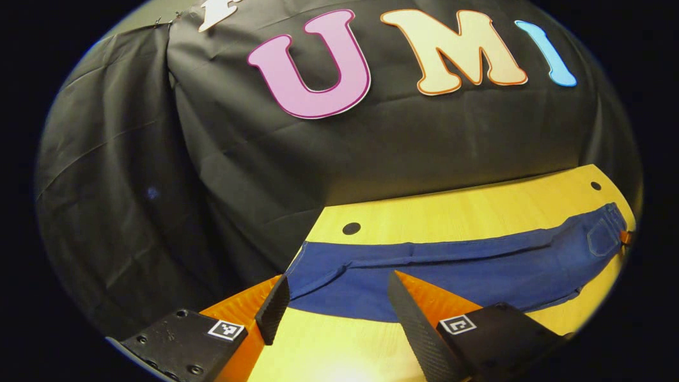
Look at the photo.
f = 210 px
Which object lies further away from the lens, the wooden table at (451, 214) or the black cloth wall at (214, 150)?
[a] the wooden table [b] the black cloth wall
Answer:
b
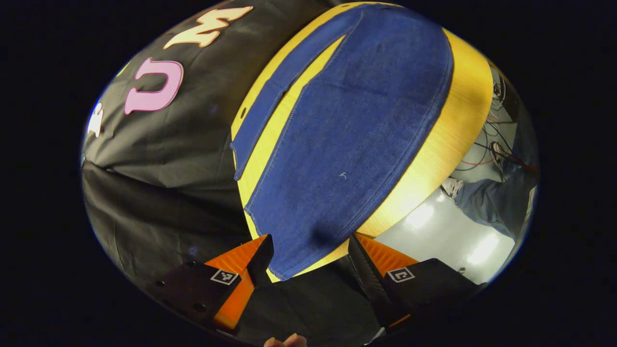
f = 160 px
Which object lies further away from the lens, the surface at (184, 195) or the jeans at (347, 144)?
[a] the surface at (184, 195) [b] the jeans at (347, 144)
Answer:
a
